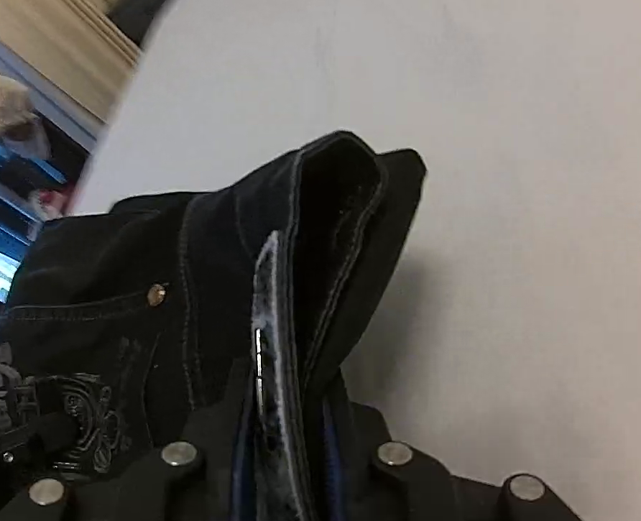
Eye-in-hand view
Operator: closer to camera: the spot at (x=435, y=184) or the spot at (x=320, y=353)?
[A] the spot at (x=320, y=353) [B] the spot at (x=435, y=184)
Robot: A
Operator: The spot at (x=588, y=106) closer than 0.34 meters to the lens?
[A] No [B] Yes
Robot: B
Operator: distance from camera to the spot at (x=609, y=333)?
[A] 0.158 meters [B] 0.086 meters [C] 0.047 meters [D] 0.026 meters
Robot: A
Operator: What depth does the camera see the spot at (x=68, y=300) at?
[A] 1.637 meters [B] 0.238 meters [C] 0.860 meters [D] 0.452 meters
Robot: B
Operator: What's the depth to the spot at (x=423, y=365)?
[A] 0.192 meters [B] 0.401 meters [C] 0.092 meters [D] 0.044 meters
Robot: A
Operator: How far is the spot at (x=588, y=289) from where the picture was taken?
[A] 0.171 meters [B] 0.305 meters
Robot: A
